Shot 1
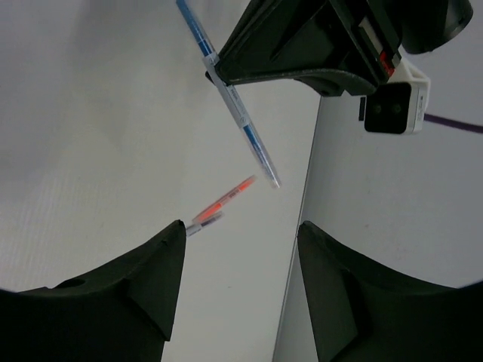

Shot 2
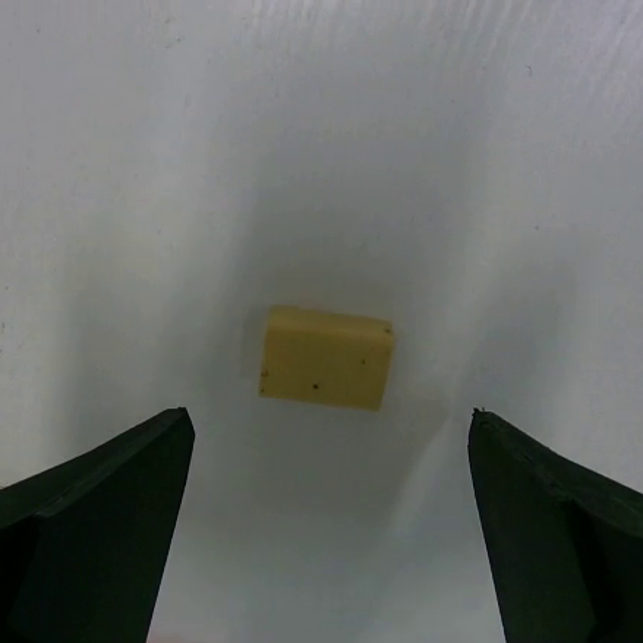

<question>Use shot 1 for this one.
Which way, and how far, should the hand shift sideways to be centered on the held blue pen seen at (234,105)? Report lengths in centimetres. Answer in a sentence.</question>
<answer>I'd say 0.4 centimeters left.</answer>
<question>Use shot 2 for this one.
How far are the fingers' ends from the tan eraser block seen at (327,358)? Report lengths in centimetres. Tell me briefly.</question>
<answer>1.8 centimeters from the fingertips.</answer>
